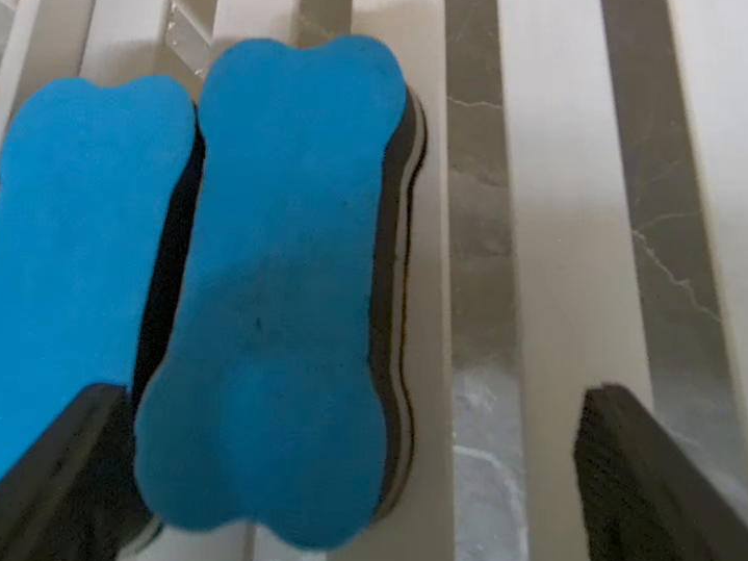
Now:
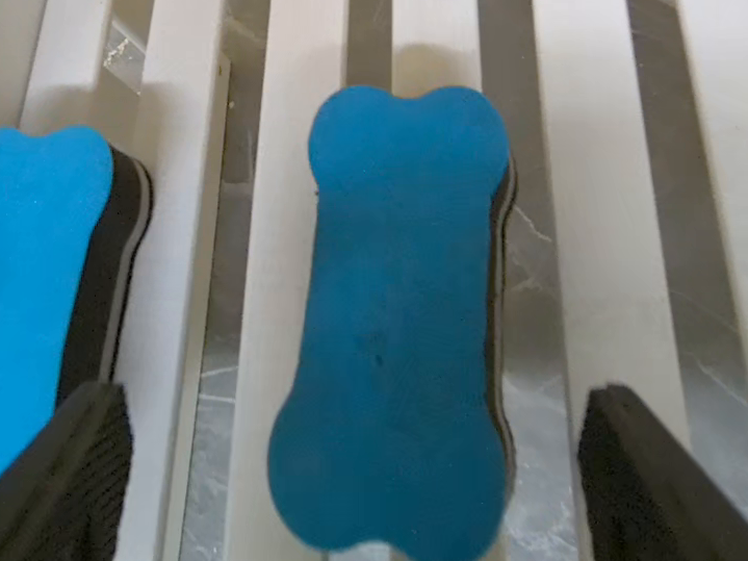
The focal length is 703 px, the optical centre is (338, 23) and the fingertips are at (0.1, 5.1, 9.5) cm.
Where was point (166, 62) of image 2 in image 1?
[240, 18]
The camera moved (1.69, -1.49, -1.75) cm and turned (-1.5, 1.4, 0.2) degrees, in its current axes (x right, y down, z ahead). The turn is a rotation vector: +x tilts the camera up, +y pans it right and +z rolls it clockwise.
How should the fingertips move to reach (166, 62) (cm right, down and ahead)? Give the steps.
In image 1: (240, 18)
Lens distortion: small
Corrected for the turn = (240, 18) rotated by (1.5, -1.4, -0.2) degrees = (222, 0)
Shift in y = 0 - 62 = -62 px
Pixels from centre = 0 - 23 = -23 px
Depth = (focal length * move down - pixels from centre * move ahead) / shift = (703 * (-1.49) - (-23) * (-1.75)) / (-62) = (-1047.47 - 40.25) / (-62) = -1087.72 / (-62) = 17.5 cm
Right of the camera = (x - centre x) * depth / focal length = (166 - 338) * 17.5 / 703 = -4.3 cm
Down from the camera = (y - centre y) * depth / focal length = (62 - 23) * 17.5 / 703 = 1.0 cm
Offset = (right, down, depth) - fingertips = (-4.3, 1.0, 17.5) - (0.1, 5.1, 9.5) = (-4.4, -4.1, 8.0) cm
Between the fingers? no
